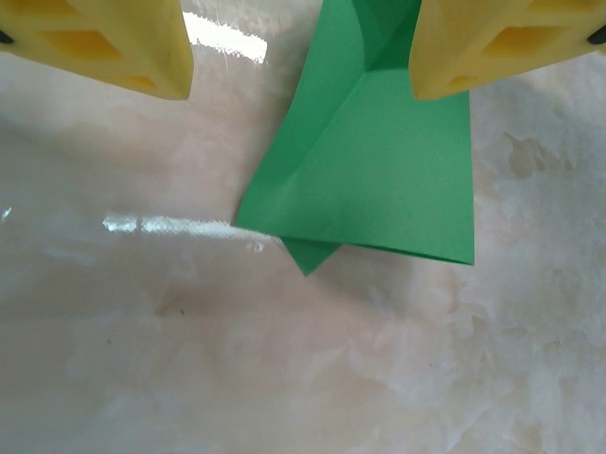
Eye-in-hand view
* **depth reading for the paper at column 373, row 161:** 16.0 cm
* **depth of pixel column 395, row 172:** 16.5 cm
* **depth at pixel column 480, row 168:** 20.3 cm
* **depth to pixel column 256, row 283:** 13.3 cm
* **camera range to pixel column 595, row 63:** 28.6 cm
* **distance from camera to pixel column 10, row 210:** 10.0 cm
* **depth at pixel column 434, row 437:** 17.1 cm
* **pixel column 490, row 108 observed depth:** 21.2 cm
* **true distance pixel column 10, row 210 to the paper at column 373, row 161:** 12.7 cm
